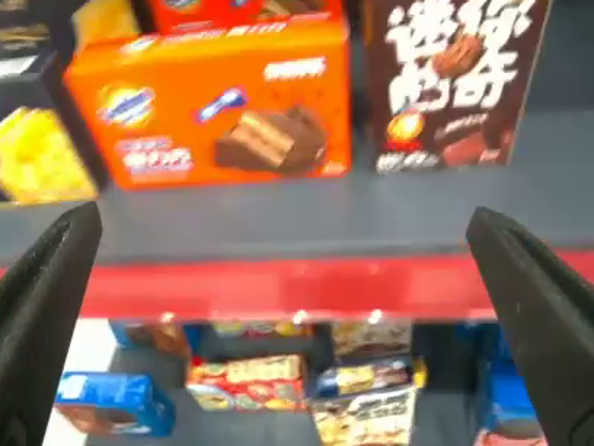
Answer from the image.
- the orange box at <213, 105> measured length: 187 mm
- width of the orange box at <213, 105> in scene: 112 mm
